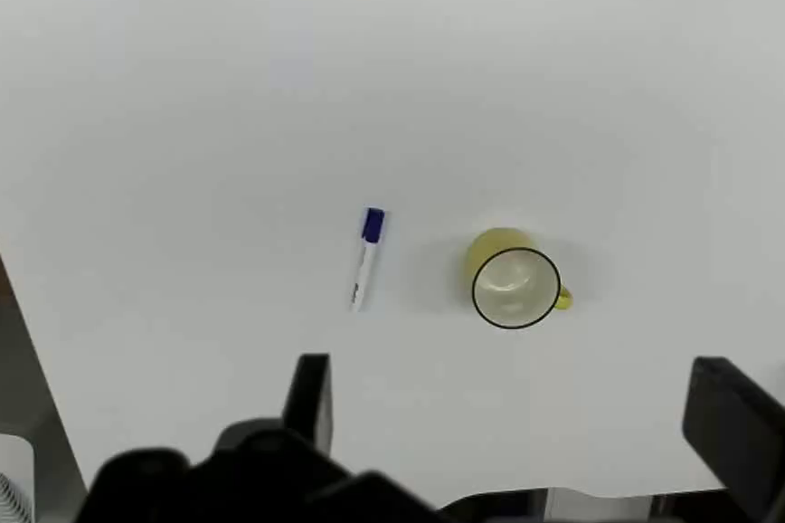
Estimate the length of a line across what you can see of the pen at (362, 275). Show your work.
True size ≈ 13.2 cm
Edges: (355, 312), (376, 208)
Apparent size = √((376 - 355)² + (312 - 208)²) = 106 px
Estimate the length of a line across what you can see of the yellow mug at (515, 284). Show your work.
True size ≈ 11.6 cm
Edges: (490, 230), (533, 323)
Apparent size = √((533 - 490)² + (323 - 230)²) = 102 px
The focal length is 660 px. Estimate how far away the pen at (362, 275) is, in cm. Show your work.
Distance from the camera = focal length · true size / apparent size = 660 · 13.2 / 106 = 82.2 cm
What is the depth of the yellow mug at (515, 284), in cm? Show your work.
Distance from the camera = focal length · true size / apparent size = 660 · 11.6 / 102 = 75.1 cm
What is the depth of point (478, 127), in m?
0.723
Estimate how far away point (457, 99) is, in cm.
70.9
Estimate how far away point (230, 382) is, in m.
0.862
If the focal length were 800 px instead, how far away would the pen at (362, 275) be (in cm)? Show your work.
Distance from the camera = focal length · true size / apparent size = 800 · 13.2 / 106 = 99.6 cm
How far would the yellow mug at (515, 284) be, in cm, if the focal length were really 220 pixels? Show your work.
Distance from the camera = focal length · true size / apparent size = 220 · 11.6 / 102 = 25.0 cm
